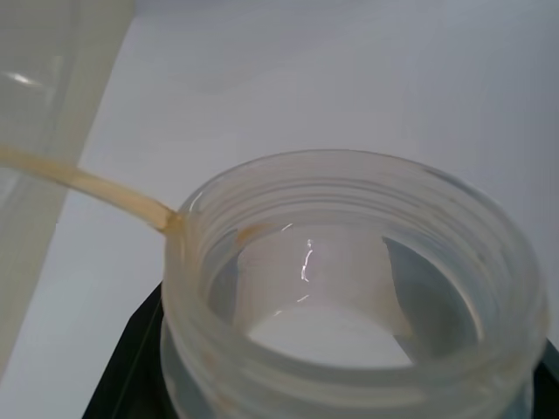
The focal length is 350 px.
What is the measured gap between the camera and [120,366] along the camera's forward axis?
0.063 meters

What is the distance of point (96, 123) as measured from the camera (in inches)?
20.12

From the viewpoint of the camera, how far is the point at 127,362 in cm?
6.3

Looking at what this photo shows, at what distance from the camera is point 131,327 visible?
0.256 feet

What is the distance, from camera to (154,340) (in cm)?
7.3

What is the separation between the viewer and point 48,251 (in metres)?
0.426
